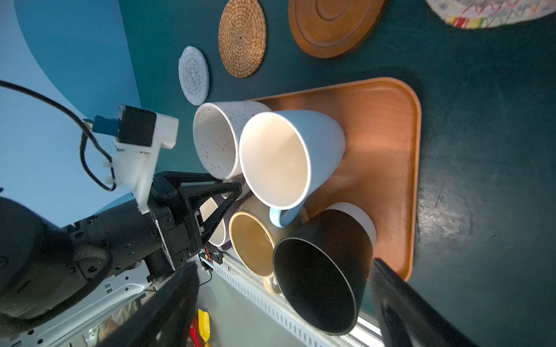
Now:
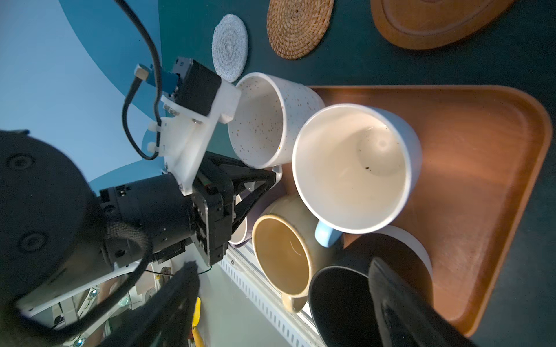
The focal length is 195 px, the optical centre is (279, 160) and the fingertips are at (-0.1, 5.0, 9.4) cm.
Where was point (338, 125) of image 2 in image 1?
[271, 131]
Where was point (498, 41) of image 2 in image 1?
[378, 43]
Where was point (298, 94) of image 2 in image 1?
[243, 110]
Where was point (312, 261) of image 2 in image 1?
[274, 242]
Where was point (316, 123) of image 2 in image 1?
[249, 133]
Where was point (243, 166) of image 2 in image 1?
[209, 182]
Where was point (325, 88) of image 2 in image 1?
[271, 98]
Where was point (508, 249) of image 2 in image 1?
[416, 201]
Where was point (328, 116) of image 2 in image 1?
[257, 124]
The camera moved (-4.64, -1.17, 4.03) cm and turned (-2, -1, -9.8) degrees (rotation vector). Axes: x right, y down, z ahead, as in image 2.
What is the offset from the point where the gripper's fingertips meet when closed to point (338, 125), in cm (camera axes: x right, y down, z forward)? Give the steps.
Match in image 1: (271, 131)
Lens distortion: small
Without the rotation = (271, 131) rotated by (2, 1, 9.8) degrees = (280, 123)
Parallax in x = 280 - 338 = -58 px
Pixels from centre = 280 - 279 = 1 px
Depth = (focal length * move right - pixels from centre * move ahead) / parallax = (195 * (-4.64) - 1 * 4.03) / (-58) = (-904.8 - 4.03) / (-58) = -908.83 / (-58) = 15.7 cm
Right of the camera: about 4.7 cm
Down from the camera: about -2.6 cm
From the fingertips = (right, down, depth) - fingertips = (4.7, -2.6, 15.7) - (-0.1, 5.0, 9.4) = (4.8, -7.6, 6.3) cm
Between the fingers? no
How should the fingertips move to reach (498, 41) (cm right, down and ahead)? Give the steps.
Match in image 1: (378, 43)
Lens distortion: small
Without the rotation = (378, 43) rotated by (2, 1, 9.8) degrees = (404, 52)
Parallax in x = 404 - 498 = -94 px
Pixels from centre = 404 - 279 = 125 px
Depth = (focal length * move right - pixels from centre * move ahead) / parallax = (195 * (-4.64) - 125 * 4.03) / (-94) = (-904.8 - 503.75) / (-94) = -1408.55 / (-94) = 15.0 cm
Right of the camera: about 16.9 cm
Down from the camera: about -8.6 cm
From the fingertips = (right, down, depth) - fingertips = (16.9, -8.6, 15.0) - (-0.1, 5.0, 9.4) = (17.0, -13.6, 5.6) cm
Between the fingers? no
